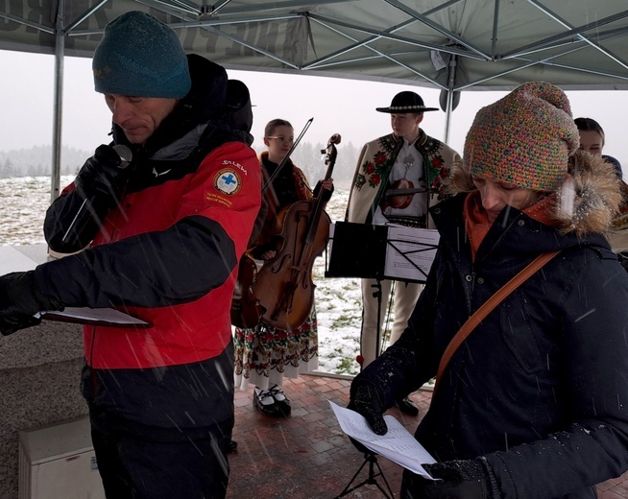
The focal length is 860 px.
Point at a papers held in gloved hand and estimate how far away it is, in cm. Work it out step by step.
Location: (94, 317)
Edges: (36, 314), (151, 324)
Span in pixels = √((151 − 36)² + (324 − 314)²) = 115 px
Actual span ≈ 27.3 cm
Distance = focal length × actual span / span in pixels = 860 × 27.3 / 115 = 204.2 cm
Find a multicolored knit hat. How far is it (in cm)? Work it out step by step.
Location: (523, 137)
Edges: (465, 169), (570, 112)
Span in pixels = √((570 − 465)² + (169 − 112)²) = 119 px
Actual span ≈ 25.8 cm
Distance = focal length × actual span / span in pixels = 860 × 25.8 / 119 = 186.5 cm
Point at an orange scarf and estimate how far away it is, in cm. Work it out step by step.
Location: (485, 225)
Edges: (466, 224), (553, 204)
Span in pixels = √((553 − 466)² + (224 − 204)²) = 89 px
Actual span ≈ 20.6 cm
Distance = focal length × actual span / span in pixels = 860 × 20.6 / 89 = 199.1 cm
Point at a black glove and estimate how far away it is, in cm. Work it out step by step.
Location: (457, 481)
Edges: (412, 483), (495, 479)
Span in pixels = √((495 − 412)² + (483 − 479)²) = 83 px
Actual span ≈ 16.4 cm
Distance = focal length × actual span / span in pixels = 860 × 16.4 / 83 = 169.9 cm
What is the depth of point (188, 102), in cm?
216.3
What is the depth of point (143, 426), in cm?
213.4
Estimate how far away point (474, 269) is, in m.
1.94
